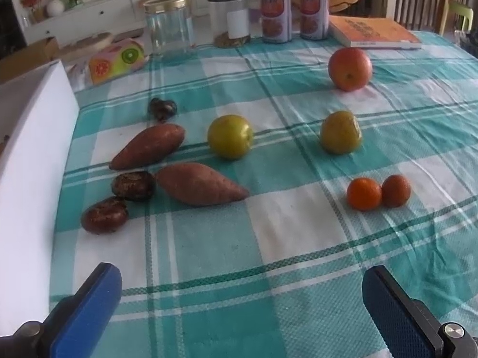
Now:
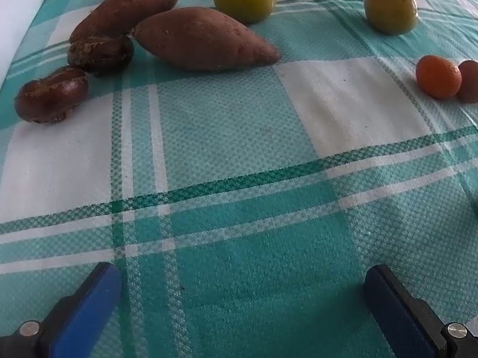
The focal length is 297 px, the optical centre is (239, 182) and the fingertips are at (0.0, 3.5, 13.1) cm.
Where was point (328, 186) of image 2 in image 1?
[266, 281]
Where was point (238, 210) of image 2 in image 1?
[214, 294]
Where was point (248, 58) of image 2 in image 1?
[225, 200]
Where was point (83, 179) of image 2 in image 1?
[129, 273]
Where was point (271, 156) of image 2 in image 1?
[236, 264]
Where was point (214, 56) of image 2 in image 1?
[204, 200]
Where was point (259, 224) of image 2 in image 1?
[225, 302]
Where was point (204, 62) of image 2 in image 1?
[198, 202]
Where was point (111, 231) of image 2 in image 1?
[147, 303]
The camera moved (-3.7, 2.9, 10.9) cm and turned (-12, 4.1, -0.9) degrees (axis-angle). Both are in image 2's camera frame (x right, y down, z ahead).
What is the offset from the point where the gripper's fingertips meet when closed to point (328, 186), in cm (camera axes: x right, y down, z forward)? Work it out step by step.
Match in image 1: (266, 281)
Lens distortion: small
With the camera's turn undone = (266, 281) rotated by (12, -4.1, 0.9) degrees = (243, 215)
Parallax in x = 243 - 328 = -85 px
Pixels from centre = 243 - 239 = 4 px
Depth = (focal length * move right - pixels from centre * move ahead) / parallax = (297 * (-3.7) - 4 * 10.9) / (-85) = (-1098.9 - 43.6) / (-85) = -1142.5 / (-85) = 13.4 cm
Right of the camera = (x - centre x) * depth / focal length = (328 - 239) * 13.4 / 297 = 4.0 cm
Down from the camera = (y - centre y) * depth / focal length = (186 - 182) * 13.4 / 297 = 0.2 cm
Offset = (right, down, depth) - fingertips = (4.0, 0.2, 13.4) - (0.0, 3.5, 13.1) = (4.0, -3.3, 0.3) cm
Between the fingers? no
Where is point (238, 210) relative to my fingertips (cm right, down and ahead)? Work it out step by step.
Match in image 1: (214, 294)
Lens distortion: small
With the camera's turn undone = (214, 294) rotated by (12, -4.1, 0.9) degrees = (193, 227)
Parallax in x = 193 - 238 = -45 px
Pixels from centre = 193 - 239 = -46 px
Depth = (focal length * move right - pixels from centre * move ahead) / parallax = (297 * (-3.7) - (-46) * 10.9) / (-45) = (-1098.9 - (-501.4)) / (-45) = -597.5 / (-45) = 13.3 cm
Right of the camera = (x - centre x) * depth / focal length = (238 - 239) * 13.3 / 297 = 0.0 cm
Down from the camera = (y - centre y) * depth / focal length = (210 - 182) * 13.3 / 297 = 1.3 cm
Offset = (right, down, depth) - fingertips = (0.0, 1.3, 13.3) - (0.0, 3.5, 13.1) = (0.0, -2.2, 0.2) cm
Between the fingers? no
